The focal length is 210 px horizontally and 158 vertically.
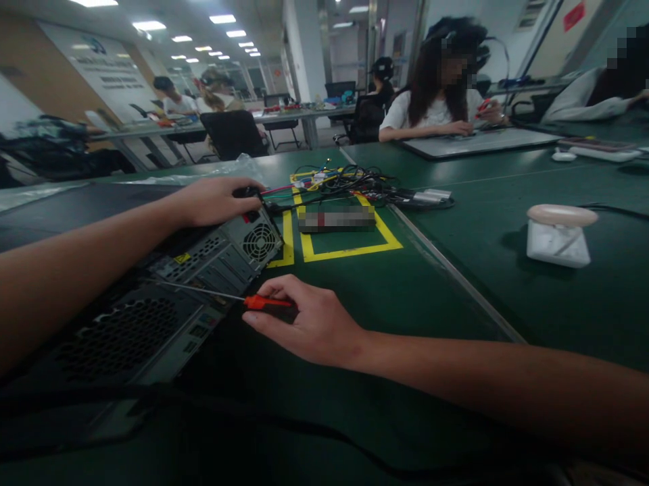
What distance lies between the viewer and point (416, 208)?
487 mm

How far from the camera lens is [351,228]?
1.554 feet

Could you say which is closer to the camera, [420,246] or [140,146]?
[420,246]

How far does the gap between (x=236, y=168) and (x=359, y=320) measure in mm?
630

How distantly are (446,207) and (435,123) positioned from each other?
0.844 meters

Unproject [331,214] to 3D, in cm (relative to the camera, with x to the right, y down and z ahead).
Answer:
(1.8, -8.4, 48.4)

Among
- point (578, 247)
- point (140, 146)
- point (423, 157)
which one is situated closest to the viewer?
point (578, 247)

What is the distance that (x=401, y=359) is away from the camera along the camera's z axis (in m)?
0.192

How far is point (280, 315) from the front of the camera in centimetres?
22.6

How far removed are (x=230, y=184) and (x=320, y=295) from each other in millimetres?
211

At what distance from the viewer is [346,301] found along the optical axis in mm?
313

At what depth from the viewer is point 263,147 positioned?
230.5cm

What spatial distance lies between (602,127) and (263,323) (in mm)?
1824

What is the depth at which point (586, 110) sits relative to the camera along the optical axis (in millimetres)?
894

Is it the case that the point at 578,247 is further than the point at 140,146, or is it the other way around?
the point at 140,146

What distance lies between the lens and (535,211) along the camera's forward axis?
0.372 meters

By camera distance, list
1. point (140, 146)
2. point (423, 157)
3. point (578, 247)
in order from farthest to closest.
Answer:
point (140, 146) > point (423, 157) > point (578, 247)

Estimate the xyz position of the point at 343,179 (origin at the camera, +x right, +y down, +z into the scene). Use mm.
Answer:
(57, -245, 624)

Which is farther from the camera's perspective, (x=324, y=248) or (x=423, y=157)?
(x=423, y=157)

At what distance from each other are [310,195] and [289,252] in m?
0.284

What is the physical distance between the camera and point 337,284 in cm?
33.8

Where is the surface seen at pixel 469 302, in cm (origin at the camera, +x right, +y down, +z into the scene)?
(19.9, 10.8, 28.4)

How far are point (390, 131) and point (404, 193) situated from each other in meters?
0.705
